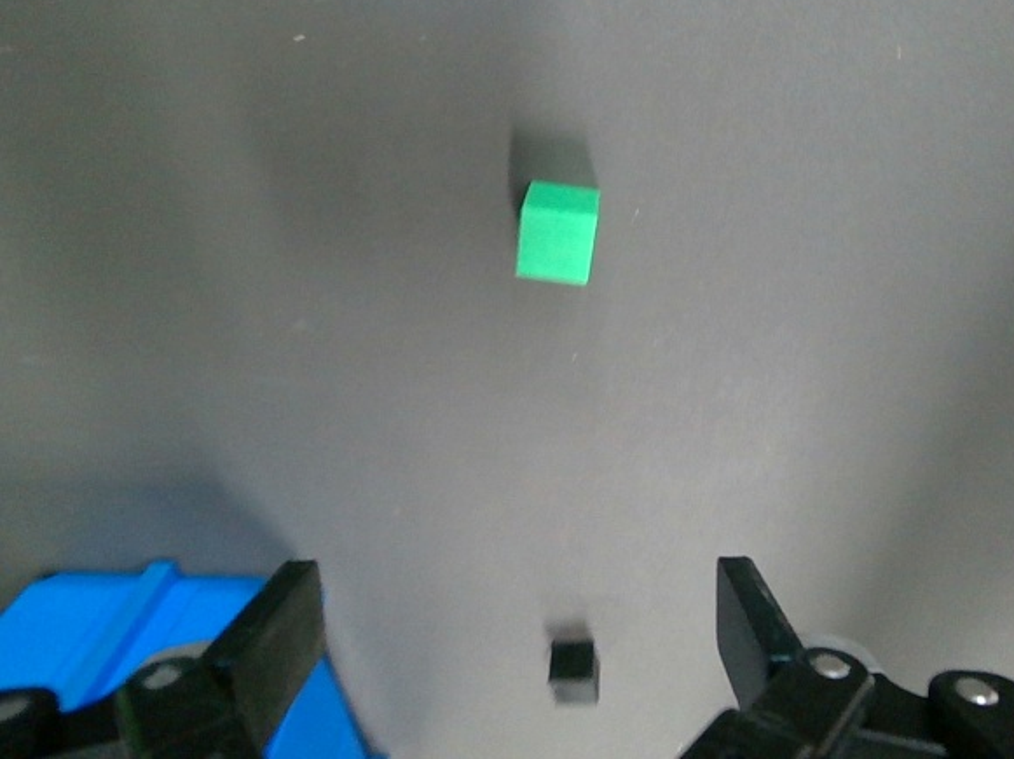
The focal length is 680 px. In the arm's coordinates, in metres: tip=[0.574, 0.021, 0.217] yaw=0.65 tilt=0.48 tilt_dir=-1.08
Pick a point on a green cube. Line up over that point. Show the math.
Green cube: at (561, 213)
Going straight down, the gripper lands at: (570, 267)
Offset right in the image: about -0.004 m
Offset up in the image: about 0.027 m
Image right, in the arm's axes = (cos(yaw), sin(yaw)) = (cos(0.65), sin(0.65)) = (0.796, 0.605)
Image up, in the arm's axes = (-sin(yaw), cos(yaw)) = (-0.605, 0.796)
Move = offset right * image right + offset up * image up = -0.004 * (0.796, 0.605) + 0.027 * (-0.605, 0.796) = (-0.020, 0.019) m
Target = tip + move = (0.574, 0.021) + (-0.020, 0.019) = (0.554, 0.040) m
Length of the move = sqrt((-0.020)^2 + 0.019^2) = 0.028 m
Already lined up (within 0.02 m)? 0.028 >= 0.02, so no
